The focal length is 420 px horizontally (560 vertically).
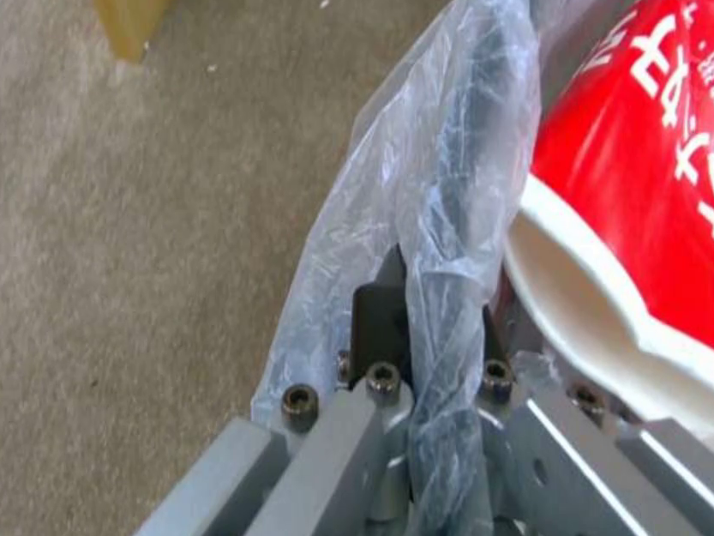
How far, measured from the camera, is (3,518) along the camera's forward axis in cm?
31.5

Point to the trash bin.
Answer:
(467, 140)

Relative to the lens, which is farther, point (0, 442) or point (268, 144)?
point (268, 144)

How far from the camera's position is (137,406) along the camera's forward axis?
0.351 m

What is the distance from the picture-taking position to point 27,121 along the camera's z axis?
1.362 ft

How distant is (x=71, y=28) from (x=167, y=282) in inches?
9.84

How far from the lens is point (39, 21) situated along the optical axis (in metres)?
0.453

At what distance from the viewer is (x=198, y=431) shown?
350mm

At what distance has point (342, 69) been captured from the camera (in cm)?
49.2

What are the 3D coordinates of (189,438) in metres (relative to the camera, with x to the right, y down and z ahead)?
(-0.139, 0.106, 0.348)

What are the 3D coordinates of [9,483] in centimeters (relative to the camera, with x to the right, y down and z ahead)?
(-26.5, 12.3, 32.3)

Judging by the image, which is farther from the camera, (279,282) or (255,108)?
(255,108)

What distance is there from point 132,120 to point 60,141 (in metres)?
0.065

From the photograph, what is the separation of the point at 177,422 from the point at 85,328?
102mm

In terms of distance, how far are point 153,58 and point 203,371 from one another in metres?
0.268

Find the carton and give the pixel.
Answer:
(673,165)

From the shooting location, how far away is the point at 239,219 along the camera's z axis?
414 mm

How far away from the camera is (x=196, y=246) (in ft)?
1.311

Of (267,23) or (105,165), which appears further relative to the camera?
(267,23)
